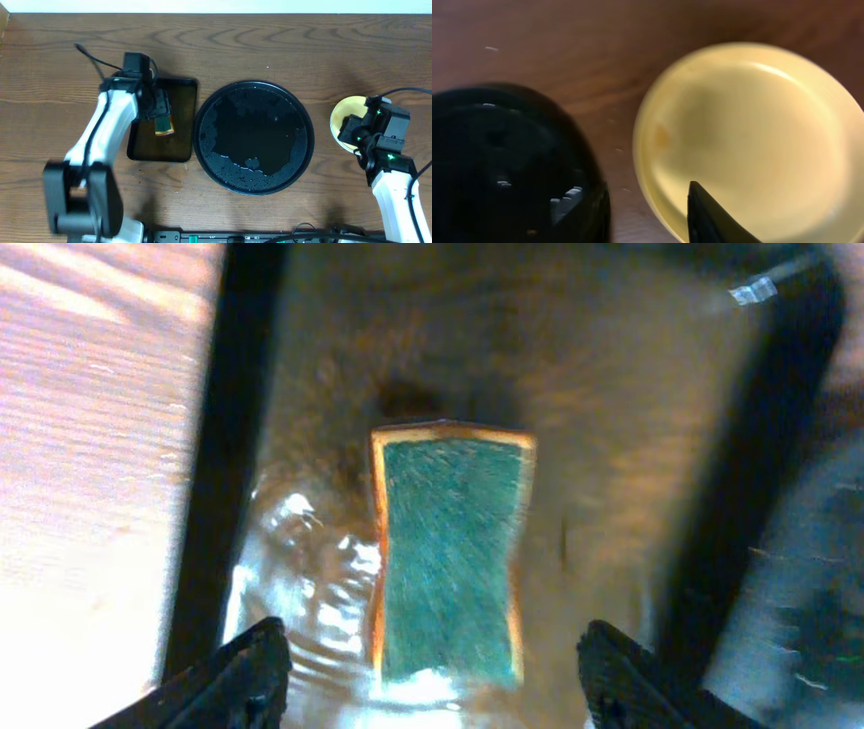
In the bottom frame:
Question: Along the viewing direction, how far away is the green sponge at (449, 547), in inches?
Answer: 5.7 inches

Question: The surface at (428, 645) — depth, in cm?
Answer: 15.2 centimeters

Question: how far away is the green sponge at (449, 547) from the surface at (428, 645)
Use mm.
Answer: 36 millimeters

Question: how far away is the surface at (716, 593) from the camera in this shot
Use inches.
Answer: 7.4 inches

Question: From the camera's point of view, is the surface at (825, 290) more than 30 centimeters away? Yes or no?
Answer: no

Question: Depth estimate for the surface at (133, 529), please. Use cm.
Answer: 16.8 centimeters

